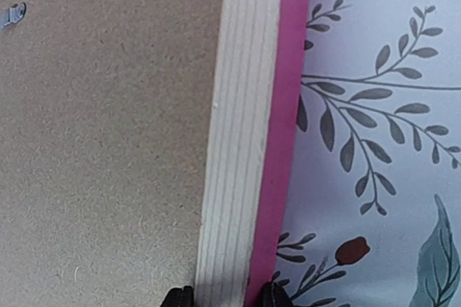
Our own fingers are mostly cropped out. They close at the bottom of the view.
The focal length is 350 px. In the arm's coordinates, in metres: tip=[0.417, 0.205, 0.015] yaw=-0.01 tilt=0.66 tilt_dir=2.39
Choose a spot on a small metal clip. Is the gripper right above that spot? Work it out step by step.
Small metal clip: pixel (14, 15)
Going straight down, the gripper lands at: (226, 302)
Offset right in the picture ~ -0.110 m
Offset up in the picture ~ 0.104 m
Picture right, in the arm's axes = (cos(yaw), sin(yaw)) = (cos(-0.01), sin(-0.01)) = (1.000, -0.010)
Picture up, in the arm's axes = (-sin(yaw), cos(yaw)) = (0.010, 1.000)
Move = offset right * picture right + offset up * picture up = -0.110 * (1.000, -0.010) + 0.104 * (0.010, 1.000) = (-0.109, 0.105) m
Goal = tip + move = (0.417, 0.205) + (-0.109, 0.105) = (0.308, 0.310) m
Distance to move = sqrt((-0.109)**2 + 0.105**2) = 0.151 m
Lined up (within 0.02 m)? 0.151 >= 0.02, so no
